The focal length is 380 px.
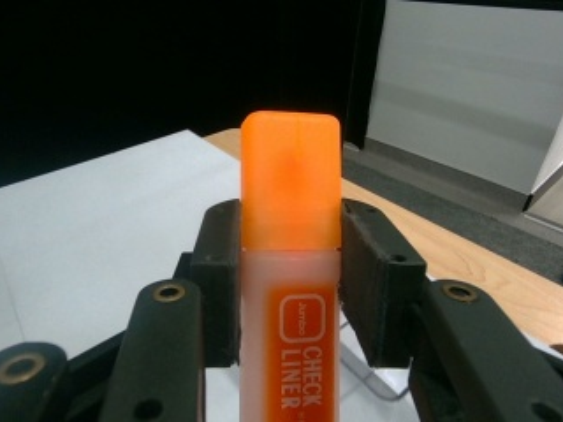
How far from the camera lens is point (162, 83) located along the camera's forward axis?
1.087m

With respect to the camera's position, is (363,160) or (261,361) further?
(363,160)

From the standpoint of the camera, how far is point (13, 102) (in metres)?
0.822

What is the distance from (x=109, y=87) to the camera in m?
0.972

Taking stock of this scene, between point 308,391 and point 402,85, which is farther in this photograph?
point 402,85

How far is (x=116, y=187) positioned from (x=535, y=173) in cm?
148.9

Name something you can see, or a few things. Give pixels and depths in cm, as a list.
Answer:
- orange highlighter (289, 264): 9.3 cm

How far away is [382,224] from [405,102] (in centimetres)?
176.6

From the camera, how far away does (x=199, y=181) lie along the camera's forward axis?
47.5cm

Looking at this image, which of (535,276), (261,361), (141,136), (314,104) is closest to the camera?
(261,361)

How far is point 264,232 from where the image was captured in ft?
0.310

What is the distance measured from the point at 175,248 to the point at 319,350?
0.299 m

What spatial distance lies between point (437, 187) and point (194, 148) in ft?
4.576

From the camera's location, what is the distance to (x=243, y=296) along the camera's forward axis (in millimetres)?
92

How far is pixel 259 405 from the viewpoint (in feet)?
0.296

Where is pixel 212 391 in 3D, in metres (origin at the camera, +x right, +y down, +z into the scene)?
(-0.046, 0.120, 0.250)

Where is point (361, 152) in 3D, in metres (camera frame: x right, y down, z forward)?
(0.406, -0.302, 1.988)

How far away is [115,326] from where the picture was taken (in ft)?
0.960
